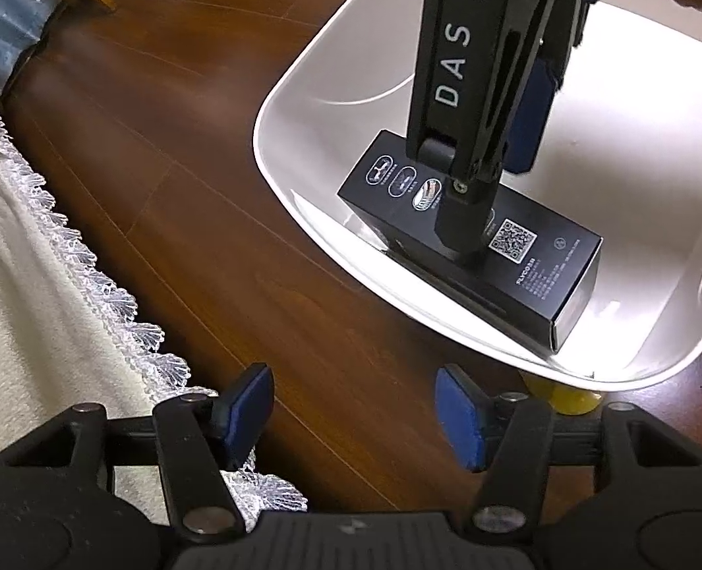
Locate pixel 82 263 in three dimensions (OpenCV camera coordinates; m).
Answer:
(-0.306, -0.022, 0.504)

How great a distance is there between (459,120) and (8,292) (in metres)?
0.354

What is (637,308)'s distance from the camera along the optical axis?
24.9 cm

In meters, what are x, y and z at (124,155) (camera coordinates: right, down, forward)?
(-0.412, -0.230, 0.808)

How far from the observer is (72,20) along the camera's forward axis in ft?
3.974

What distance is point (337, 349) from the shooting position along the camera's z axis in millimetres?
516

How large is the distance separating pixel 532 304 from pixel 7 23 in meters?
1.741

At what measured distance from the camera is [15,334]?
273mm

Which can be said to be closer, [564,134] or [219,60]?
[564,134]

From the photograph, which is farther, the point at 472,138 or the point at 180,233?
the point at 180,233

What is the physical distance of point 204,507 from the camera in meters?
0.067

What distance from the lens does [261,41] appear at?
28.84 inches

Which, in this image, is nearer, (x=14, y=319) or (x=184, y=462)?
(x=184, y=462)

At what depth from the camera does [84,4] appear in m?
1.205

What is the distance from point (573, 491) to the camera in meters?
0.361

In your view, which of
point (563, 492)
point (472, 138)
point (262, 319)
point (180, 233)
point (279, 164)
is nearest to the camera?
point (472, 138)

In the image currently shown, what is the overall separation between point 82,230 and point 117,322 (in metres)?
0.471

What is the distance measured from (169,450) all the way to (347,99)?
0.789 ft

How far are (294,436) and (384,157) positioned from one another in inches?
13.93

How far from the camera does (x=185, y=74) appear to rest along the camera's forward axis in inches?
31.48

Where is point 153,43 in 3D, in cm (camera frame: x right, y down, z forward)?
(-42.3, -50.8, 89.7)

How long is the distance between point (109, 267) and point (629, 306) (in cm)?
73.3

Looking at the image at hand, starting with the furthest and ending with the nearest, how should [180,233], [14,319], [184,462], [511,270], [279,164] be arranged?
1. [180,233]
2. [14,319]
3. [279,164]
4. [511,270]
5. [184,462]
